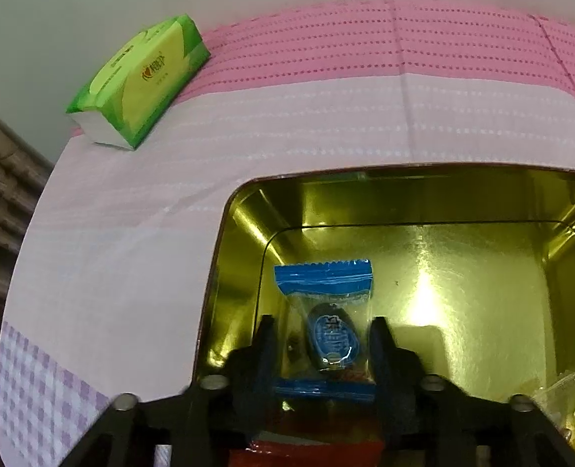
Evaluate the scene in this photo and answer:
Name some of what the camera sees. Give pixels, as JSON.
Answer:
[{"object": "blue-edged clear snack pkt", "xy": [327, 320]}]

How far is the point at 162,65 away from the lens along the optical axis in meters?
0.237

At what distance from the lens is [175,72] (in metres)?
0.253

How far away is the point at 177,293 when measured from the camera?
166 millimetres

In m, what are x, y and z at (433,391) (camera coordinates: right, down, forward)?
(0.038, 0.042, 0.067)

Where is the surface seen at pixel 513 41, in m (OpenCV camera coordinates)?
(0.193, -0.176, 0.176)

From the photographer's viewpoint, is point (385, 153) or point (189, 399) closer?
point (189, 399)

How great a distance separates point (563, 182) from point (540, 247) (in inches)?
1.70

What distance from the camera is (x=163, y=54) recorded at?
23.3 centimetres

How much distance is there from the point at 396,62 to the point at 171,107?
203mm

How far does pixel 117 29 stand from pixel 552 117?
0.511 m

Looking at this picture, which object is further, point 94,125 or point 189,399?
point 94,125

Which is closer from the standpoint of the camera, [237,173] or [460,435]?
[460,435]

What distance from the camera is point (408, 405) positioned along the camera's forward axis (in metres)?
0.065

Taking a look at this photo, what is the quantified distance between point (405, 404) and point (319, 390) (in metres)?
0.053

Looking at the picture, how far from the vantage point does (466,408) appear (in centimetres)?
5.9

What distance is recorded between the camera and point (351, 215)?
13.8cm

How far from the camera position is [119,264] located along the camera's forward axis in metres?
0.192
